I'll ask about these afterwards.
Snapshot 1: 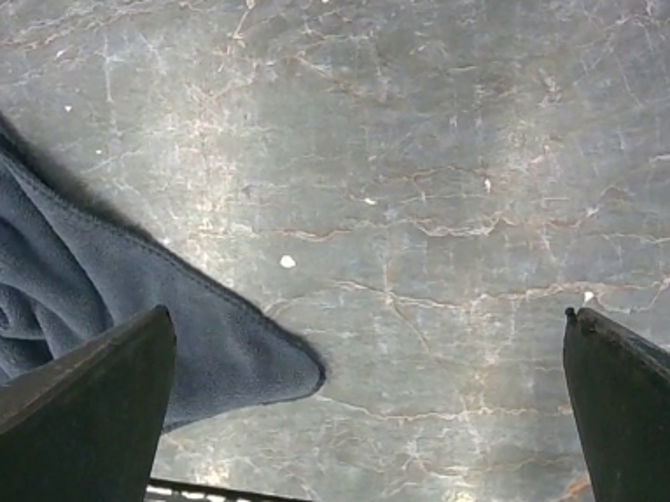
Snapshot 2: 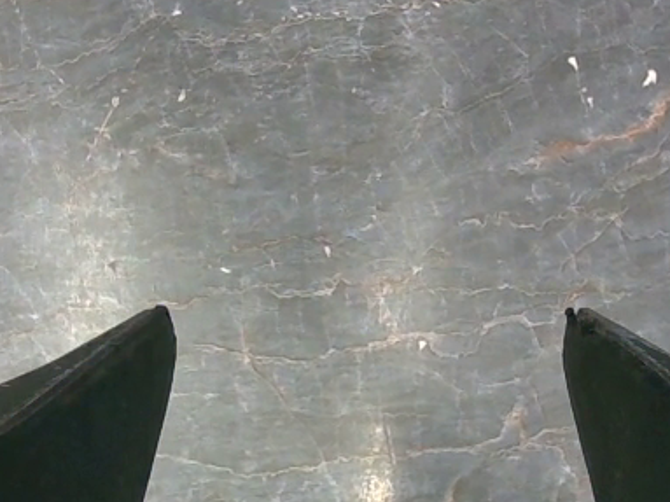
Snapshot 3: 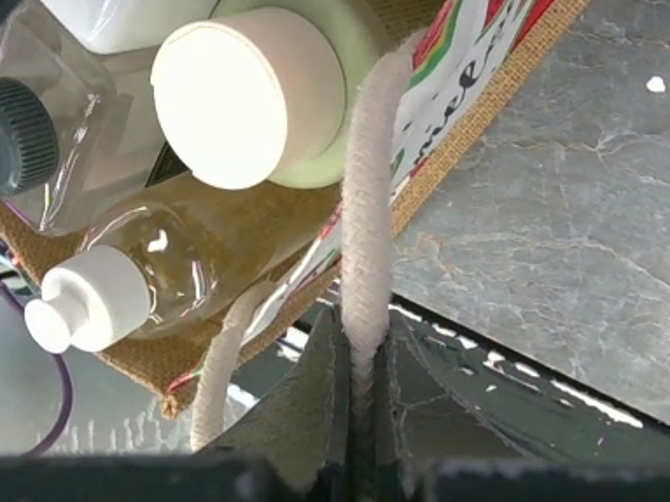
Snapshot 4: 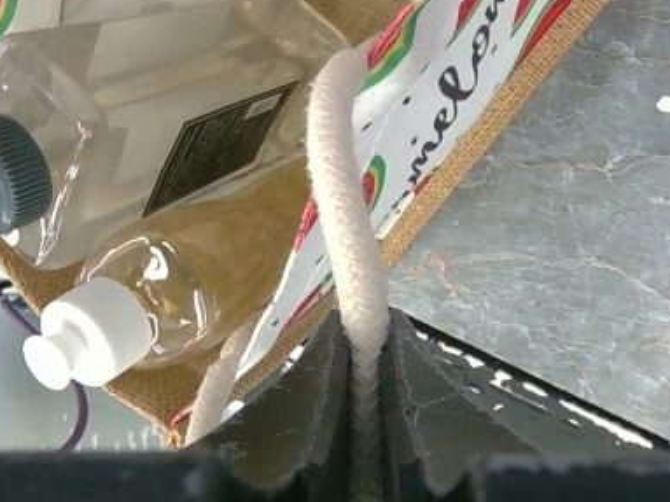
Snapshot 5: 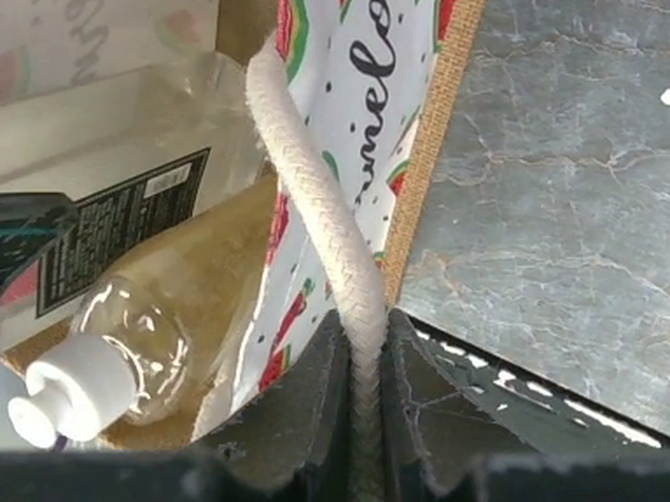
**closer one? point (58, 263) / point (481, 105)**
point (58, 263)

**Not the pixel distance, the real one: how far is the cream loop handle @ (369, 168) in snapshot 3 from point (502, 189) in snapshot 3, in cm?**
~20.4cm

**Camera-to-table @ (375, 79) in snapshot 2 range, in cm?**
~38.6cm

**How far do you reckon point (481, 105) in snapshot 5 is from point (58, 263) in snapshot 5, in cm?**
~18.2cm

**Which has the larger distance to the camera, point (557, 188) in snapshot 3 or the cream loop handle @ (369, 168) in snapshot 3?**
point (557, 188) in snapshot 3

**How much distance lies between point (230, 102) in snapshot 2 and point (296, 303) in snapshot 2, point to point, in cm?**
~12.0cm

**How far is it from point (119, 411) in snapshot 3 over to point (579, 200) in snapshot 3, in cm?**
~39.8cm

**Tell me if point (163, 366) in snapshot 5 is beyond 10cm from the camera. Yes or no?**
yes

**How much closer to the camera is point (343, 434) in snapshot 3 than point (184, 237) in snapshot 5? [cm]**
15.5cm

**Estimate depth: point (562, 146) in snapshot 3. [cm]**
~30.2cm

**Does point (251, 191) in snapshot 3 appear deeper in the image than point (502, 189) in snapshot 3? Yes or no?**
no

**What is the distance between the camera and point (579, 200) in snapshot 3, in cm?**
~30.7cm

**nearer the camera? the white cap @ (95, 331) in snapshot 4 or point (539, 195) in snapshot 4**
the white cap @ (95, 331) in snapshot 4

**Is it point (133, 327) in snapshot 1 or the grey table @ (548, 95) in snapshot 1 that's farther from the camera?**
the grey table @ (548, 95) in snapshot 1

